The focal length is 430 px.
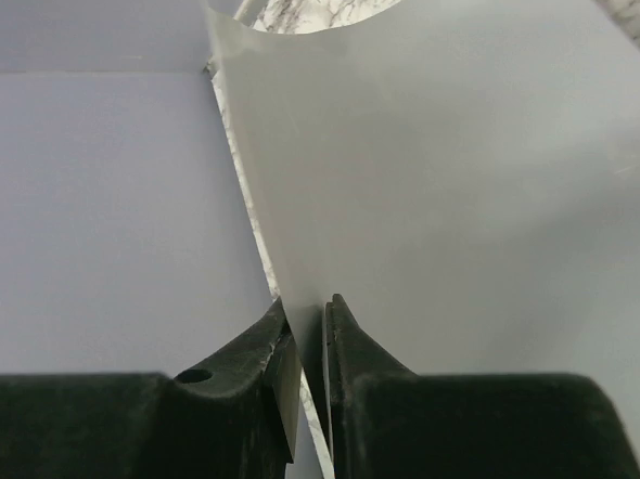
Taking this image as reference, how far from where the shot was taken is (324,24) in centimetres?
43.7

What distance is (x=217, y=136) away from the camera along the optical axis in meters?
0.732

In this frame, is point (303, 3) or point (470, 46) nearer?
point (470, 46)

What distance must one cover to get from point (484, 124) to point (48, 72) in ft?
1.987

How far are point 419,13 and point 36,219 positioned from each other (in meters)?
0.544

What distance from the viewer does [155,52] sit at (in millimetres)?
632

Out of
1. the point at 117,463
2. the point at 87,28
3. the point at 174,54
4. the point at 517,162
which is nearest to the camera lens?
the point at 117,463

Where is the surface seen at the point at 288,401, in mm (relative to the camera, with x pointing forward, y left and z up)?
(111, 8, -43)

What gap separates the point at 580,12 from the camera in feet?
0.803

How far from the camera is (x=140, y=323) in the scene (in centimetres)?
62.5

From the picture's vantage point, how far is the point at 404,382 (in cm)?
3.4

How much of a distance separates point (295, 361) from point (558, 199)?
212mm

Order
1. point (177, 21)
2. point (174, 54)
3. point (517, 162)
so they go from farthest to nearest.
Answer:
point (174, 54) > point (177, 21) > point (517, 162)

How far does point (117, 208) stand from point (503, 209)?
1.805 feet

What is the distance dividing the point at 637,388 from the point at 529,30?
0.224m

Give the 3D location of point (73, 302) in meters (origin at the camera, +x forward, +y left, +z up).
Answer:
(0.585, 0.337, -0.087)

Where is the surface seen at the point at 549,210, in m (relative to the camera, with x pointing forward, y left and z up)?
(0.261, -0.144, 0.018)

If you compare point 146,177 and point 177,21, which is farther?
point 146,177

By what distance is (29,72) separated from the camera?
0.592 meters

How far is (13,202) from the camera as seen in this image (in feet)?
1.859

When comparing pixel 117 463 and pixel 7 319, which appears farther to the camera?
pixel 7 319

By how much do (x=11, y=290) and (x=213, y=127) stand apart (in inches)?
14.95

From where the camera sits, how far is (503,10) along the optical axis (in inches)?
10.71
